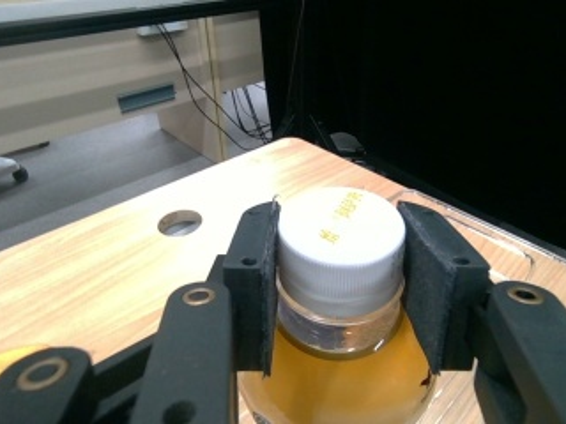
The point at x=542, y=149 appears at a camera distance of 101.8 cm.
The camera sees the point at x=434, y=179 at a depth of 134.8 cm.
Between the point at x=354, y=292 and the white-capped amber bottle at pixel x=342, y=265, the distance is 0.8 cm.
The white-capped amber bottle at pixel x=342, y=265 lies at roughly 8.2 cm from the camera.
